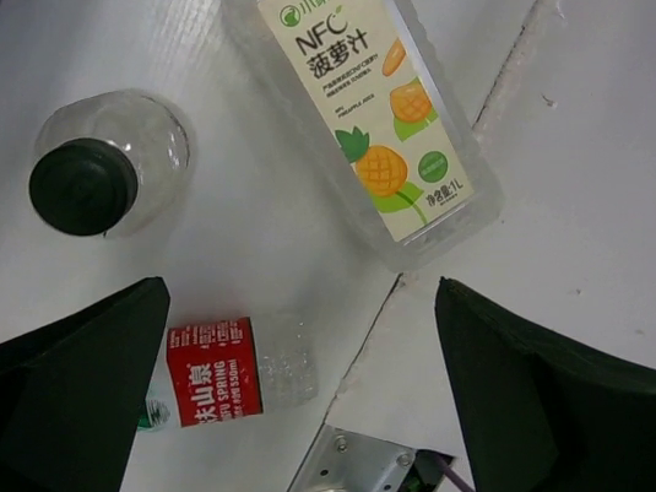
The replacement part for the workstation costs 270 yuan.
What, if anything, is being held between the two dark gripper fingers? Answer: The gripper is not holding anything between its fingers.
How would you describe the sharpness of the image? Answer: Slightly soft and grainy
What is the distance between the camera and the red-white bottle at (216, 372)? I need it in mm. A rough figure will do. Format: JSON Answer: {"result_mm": 287}
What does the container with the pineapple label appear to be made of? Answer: Translucent plastic
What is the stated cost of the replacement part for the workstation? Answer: 270 yuan
